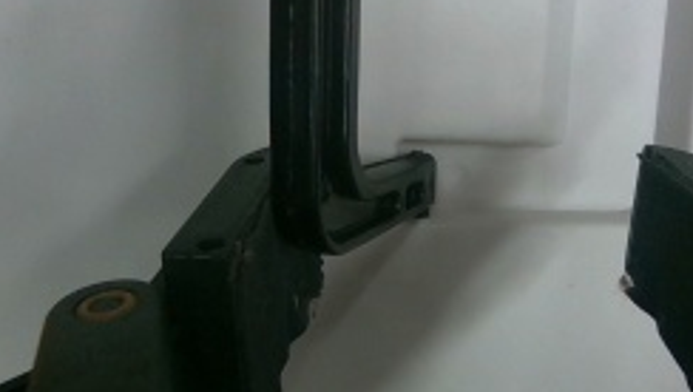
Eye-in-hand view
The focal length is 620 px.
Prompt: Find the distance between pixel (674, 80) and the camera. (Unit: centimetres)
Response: 12.0 centimetres.

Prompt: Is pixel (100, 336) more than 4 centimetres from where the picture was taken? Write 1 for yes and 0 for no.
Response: 1

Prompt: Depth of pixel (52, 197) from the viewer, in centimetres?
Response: 12.5 centimetres.

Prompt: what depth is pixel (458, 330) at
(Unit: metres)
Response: 0.130 metres.

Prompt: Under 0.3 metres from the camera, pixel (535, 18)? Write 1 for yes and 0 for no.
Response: 1

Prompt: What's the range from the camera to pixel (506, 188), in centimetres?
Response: 12.6 centimetres.

